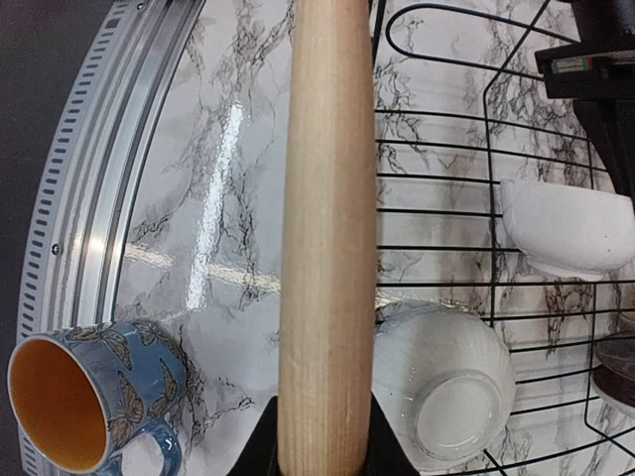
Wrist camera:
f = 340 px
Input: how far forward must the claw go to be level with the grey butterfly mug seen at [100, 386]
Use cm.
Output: Estimated 3.2 cm.
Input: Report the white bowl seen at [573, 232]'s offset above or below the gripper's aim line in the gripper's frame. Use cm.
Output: The gripper's vertical error to the white bowl seen at [573, 232], expressed in its own frame, is 2.6 cm up.
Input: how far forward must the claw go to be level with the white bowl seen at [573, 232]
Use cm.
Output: Estimated 6.7 cm.
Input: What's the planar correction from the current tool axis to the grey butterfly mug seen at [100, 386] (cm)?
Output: It's 11.1 cm to the left and 4.6 cm down in the gripper's frame.
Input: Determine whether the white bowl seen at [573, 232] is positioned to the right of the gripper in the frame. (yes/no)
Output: Yes.
